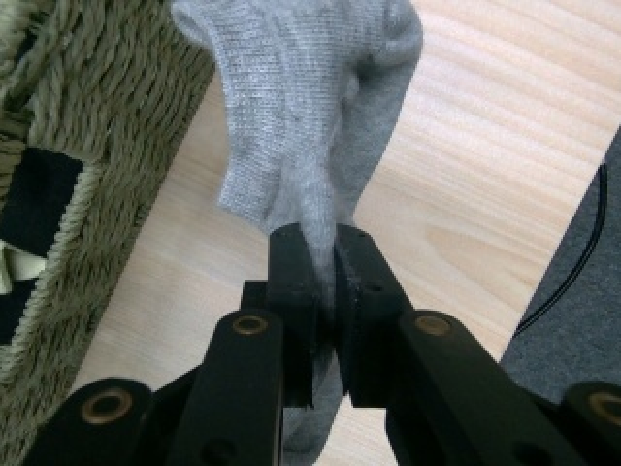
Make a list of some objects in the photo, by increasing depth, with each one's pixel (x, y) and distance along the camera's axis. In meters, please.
- gray cloth: [313, 90], 0.120 m
- black cable: [602, 199], 0.852 m

